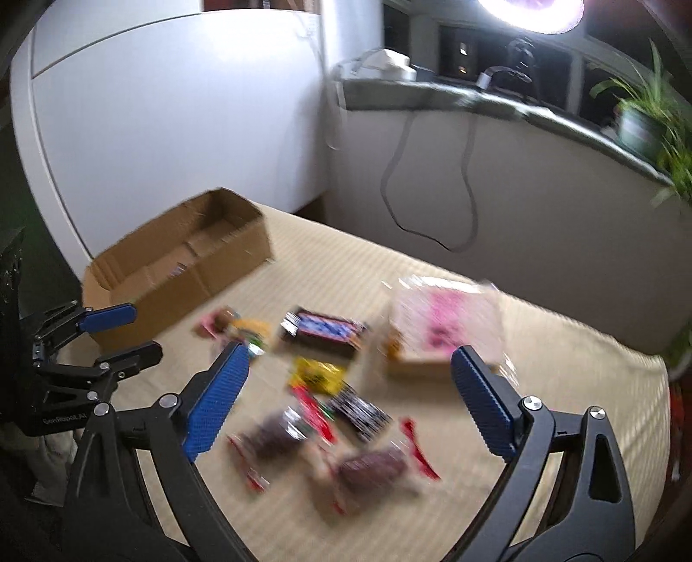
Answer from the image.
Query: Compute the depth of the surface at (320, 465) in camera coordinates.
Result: 0.162 meters
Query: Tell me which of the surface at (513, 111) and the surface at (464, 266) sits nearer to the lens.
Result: The surface at (513, 111)
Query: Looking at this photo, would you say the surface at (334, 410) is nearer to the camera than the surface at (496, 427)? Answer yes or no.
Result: No
